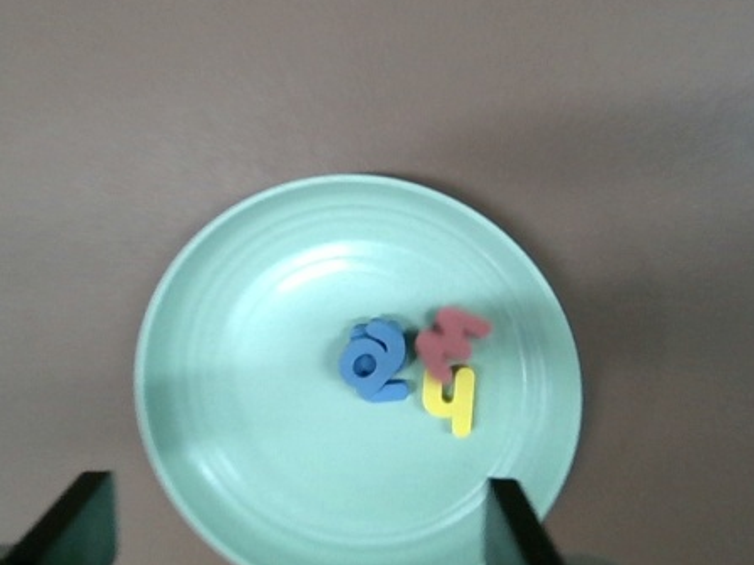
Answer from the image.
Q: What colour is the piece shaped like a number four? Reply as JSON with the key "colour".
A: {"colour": "yellow"}
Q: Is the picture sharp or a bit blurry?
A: The picture is a bit soft and blurry.
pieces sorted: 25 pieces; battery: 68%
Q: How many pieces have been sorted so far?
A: 25 pieces
Q: How big is the sideways gap from the hand to the spot at (375, 361), and which way?
A: 1.0 inches to the right or so.
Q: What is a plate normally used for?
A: A plate is normally used for serving or holding food.
Q: how far do I still have to push forward to be even with the spot at (375, 361)
A: The spot at (375, 361) is 5.4 inches ahead.
